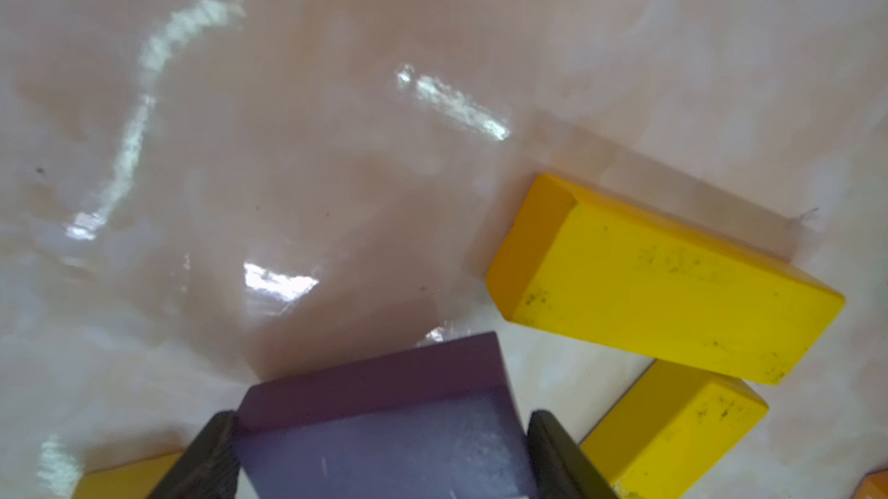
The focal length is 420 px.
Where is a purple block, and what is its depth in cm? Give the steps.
Position in the image: (395, 434)
Edges: (246, 471), (516, 412)
Apparent size = √((516 - 246)² + (471 - 412)²) = 276 px
Actual size ≈ 5.8 cm
Depth = focal length · actual size / apparent size = 420 · 5.8 / 276 = 8.8 cm
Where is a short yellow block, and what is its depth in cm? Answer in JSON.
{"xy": [110, 491], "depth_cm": 10.3}
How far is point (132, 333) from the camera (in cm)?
9.4
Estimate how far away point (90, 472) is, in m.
0.108
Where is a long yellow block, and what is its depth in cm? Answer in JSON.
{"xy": [604, 274], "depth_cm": 9.0}
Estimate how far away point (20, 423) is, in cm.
9.8
